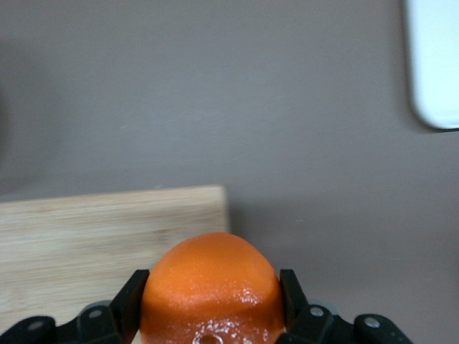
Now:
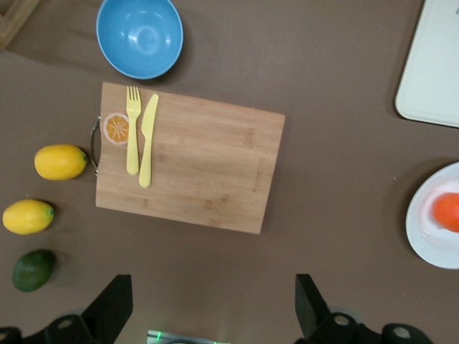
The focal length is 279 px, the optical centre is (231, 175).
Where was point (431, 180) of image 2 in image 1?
out of view
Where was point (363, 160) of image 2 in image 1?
[398, 225]
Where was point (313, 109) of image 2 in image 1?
[273, 159]
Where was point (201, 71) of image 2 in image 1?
[36, 145]
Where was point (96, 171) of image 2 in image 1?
out of view
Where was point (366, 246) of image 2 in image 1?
out of view
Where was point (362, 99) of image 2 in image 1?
[356, 117]
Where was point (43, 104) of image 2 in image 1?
out of view
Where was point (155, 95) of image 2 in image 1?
out of view
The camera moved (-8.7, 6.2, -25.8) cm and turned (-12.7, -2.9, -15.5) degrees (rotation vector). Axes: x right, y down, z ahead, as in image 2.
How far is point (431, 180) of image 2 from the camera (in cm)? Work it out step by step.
In image 1: out of view, so can't triangulate
Depth ≈ 51.5 cm
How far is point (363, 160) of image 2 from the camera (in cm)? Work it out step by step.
In image 1: (398, 225)
Lens distortion: small
Without the rotation = (398, 225) rotated by (12.7, 2.9, 15.5) degrees = (400, 208)
Parallax in y = 208 - 160 = 48 px
Pixels from centre = 208 - 175 = 33 px
Depth = (focal length * move down - pixels from centre * move ahead) / parallax = (279 * 6.2 - 33 * (-25.8)) / 48 = (1729.8 - (-851.4)) / 48 = 2581.2 / 48 = 53.8 cm
